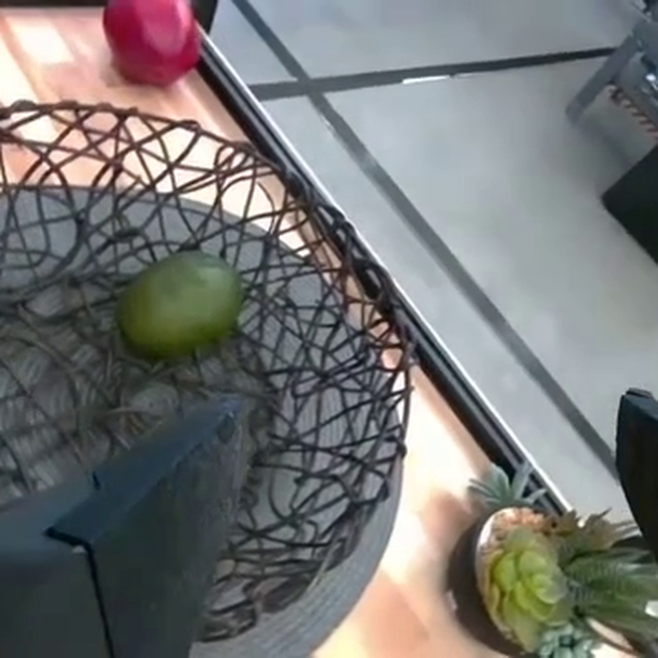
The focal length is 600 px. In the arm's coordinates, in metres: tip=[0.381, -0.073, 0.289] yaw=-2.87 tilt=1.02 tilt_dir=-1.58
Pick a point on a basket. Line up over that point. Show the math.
Basket: pixel (81, 348)
Where the gripper would land: (185, 631)
Error right in the picture ≈ -0.098 m
Error up in the picture ≈ 0.162 m
Picture right, in the arm's axes = (cos(yaw), sin(yaw)) = (cos(-2.87), sin(-2.87)) = (-0.963, -0.268)
Picture up, in the arm's axes = (-sin(yaw), cos(yaw)) = (0.268, -0.963)
Move = error right × picture right + error up × picture up = -0.098 × (-0.963, -0.268) + 0.162 × (0.268, -0.963) = (0.138, -0.130) m
Target = tip + move = (0.381, -0.073) + (0.138, -0.130) = (0.519, -0.203) m
Length of the move = √(0.138² + (-0.130)²) = 0.190 m
Lined up before the move (within 0.02 m)? 0.190 ≥ 0.02, so no
